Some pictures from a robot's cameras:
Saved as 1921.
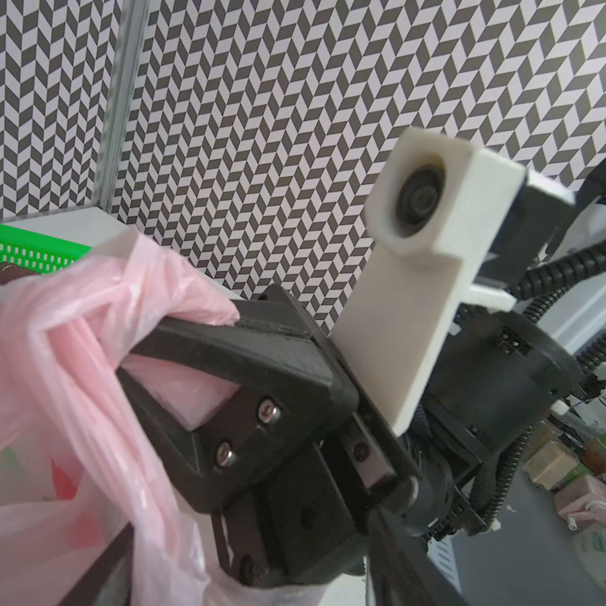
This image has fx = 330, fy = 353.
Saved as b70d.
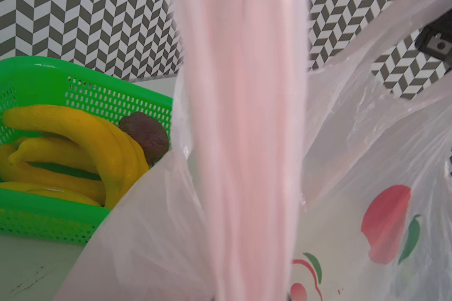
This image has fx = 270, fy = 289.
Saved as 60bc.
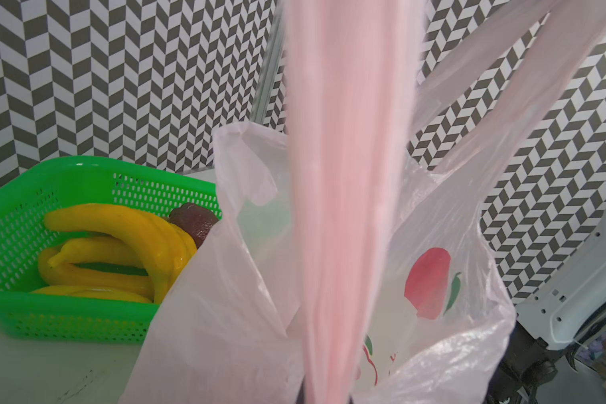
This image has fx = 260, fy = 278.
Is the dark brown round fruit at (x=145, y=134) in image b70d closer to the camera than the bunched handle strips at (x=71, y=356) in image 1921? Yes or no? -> no
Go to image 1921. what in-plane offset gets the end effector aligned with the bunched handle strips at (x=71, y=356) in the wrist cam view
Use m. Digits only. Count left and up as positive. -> 0.037, 0.052
